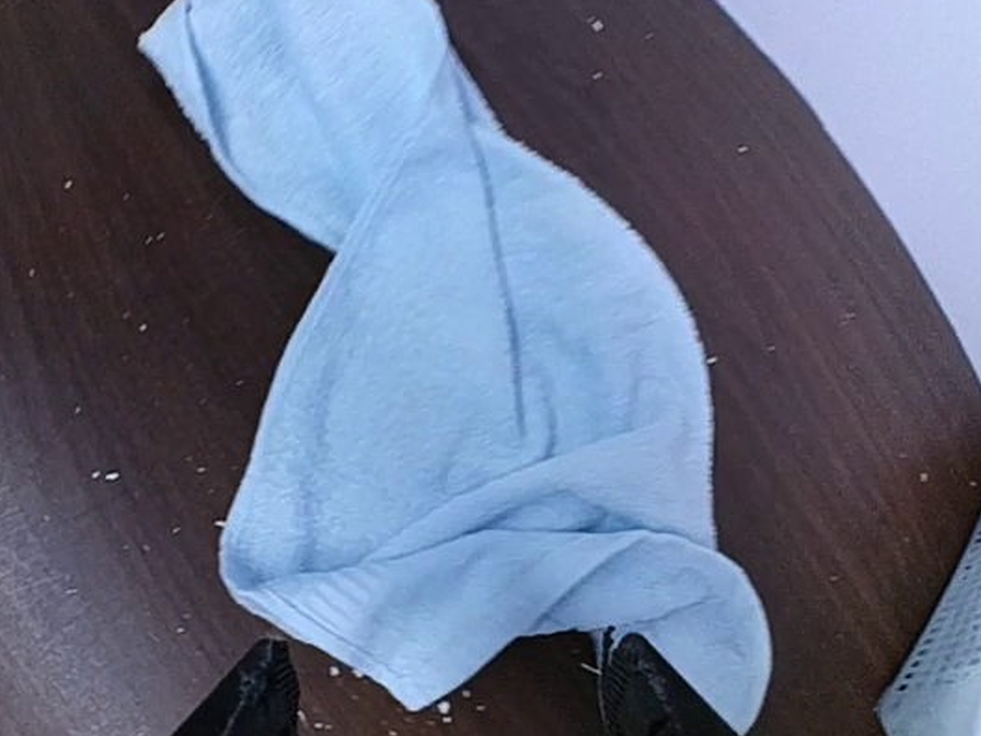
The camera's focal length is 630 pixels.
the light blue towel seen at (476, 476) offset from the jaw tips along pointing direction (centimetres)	15.9
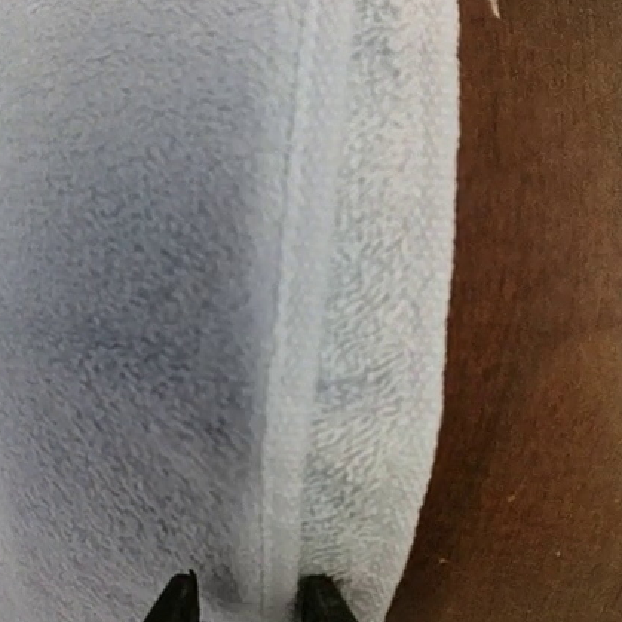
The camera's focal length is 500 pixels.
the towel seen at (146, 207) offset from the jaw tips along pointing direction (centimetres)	1.8
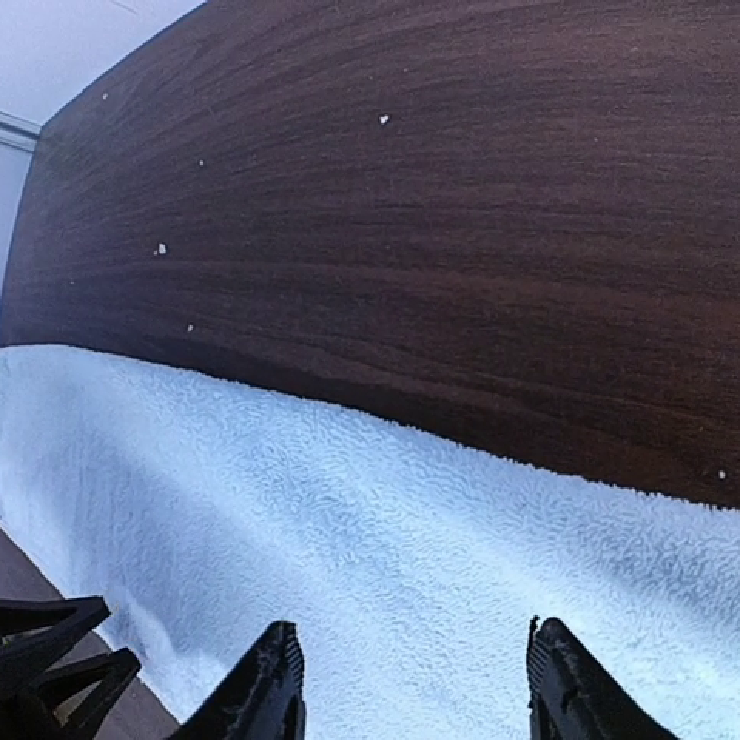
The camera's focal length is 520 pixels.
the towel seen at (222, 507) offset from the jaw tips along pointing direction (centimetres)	8.1
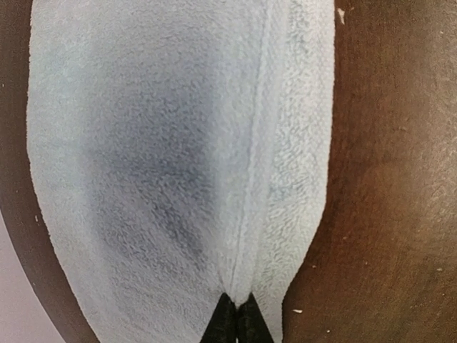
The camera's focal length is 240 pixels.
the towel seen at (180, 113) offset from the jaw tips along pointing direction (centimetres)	1.8
